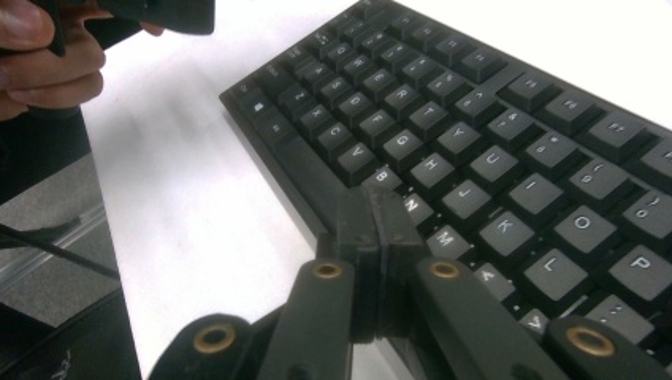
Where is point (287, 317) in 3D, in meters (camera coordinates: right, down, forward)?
(-0.008, 0.020, 0.055)

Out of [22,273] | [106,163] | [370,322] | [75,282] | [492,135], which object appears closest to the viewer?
[370,322]

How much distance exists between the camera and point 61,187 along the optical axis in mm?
1284

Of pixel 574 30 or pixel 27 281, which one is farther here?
pixel 27 281

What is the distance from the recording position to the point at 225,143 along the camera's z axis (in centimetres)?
21.5

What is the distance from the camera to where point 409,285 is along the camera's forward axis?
71mm

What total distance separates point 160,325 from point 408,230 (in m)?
0.137

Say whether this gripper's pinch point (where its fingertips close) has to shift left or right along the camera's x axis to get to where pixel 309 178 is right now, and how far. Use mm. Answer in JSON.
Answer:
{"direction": "left", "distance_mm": 21}

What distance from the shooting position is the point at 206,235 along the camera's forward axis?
18.0 cm

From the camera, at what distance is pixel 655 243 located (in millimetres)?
106

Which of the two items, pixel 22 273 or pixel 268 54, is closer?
pixel 268 54

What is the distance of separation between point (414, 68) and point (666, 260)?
4.92 inches

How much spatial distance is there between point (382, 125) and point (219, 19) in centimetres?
23.0

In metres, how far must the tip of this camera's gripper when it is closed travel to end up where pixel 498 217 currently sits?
0.050

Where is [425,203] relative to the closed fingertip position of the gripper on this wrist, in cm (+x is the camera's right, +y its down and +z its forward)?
(2.6, -0.1, 2.1)

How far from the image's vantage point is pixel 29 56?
173 mm

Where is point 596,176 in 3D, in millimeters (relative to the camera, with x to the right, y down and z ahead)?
(92, -5, 120)

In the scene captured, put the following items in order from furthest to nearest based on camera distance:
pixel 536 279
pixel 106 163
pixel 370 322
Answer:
1. pixel 106 163
2. pixel 536 279
3. pixel 370 322

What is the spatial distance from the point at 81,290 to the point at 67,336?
3.013 ft

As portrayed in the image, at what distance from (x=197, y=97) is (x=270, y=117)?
0.093 meters

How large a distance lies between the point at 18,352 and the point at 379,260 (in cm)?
36.3

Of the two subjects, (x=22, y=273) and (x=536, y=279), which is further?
(x=22, y=273)

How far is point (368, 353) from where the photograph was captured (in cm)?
12.8

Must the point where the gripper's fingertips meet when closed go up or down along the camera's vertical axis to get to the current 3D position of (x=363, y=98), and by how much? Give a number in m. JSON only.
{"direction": "up", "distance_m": 0.053}

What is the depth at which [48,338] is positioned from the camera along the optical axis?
29.6cm

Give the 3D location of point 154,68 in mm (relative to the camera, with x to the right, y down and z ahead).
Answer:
(-154, -103, 291)

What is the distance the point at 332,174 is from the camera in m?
0.156
